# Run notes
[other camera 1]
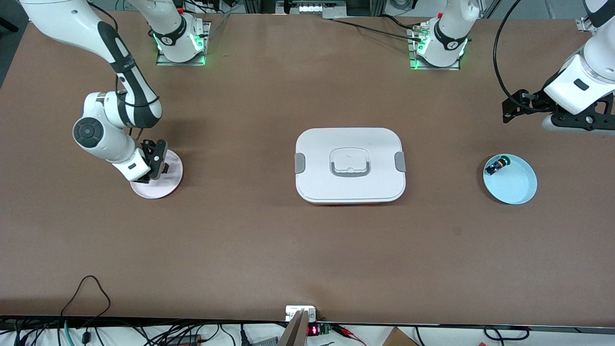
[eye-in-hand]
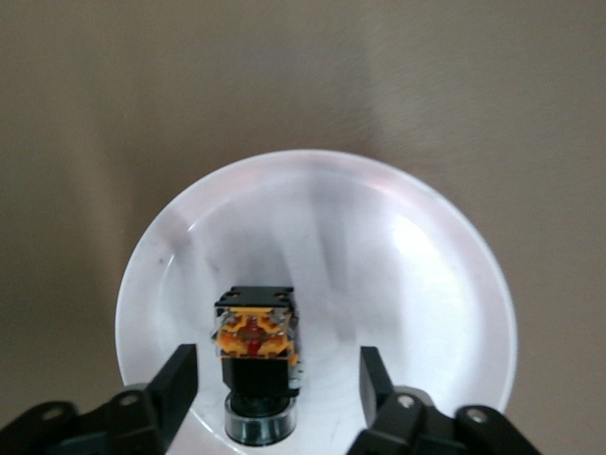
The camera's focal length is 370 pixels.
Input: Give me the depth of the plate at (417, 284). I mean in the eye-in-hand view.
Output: 17.1 cm
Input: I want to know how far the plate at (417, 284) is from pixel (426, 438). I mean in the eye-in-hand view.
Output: 7.9 cm
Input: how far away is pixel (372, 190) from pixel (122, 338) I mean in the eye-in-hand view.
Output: 13.9 cm
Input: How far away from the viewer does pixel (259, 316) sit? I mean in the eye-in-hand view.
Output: 15.5 cm
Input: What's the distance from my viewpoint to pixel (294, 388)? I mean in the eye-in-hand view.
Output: 16.2 cm
